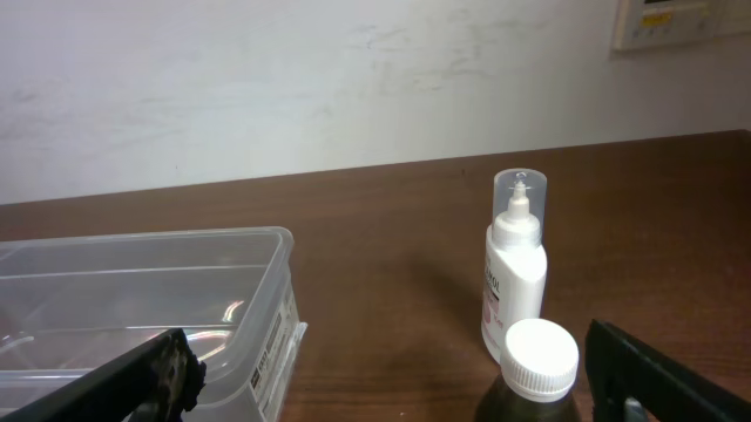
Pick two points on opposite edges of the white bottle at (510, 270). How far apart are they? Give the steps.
Real size: about 3.5 cm
Opposite edges: (486, 269), (545, 272)
Size in pixels = sqrt((545 - 486)^2 + (272 - 269)^2) = 59 px
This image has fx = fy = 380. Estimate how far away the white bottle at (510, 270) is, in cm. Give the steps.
Distance = focal length * real size / size in pixels = 380 * 3.5 / 59 = 22.5 cm
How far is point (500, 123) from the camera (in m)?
0.592
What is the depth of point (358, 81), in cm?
56.7
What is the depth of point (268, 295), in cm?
22.9
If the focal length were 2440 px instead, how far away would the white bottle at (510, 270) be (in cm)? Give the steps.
Distance = focal length * real size / size in pixels = 2440 * 3.5 / 59 = 144.7 cm
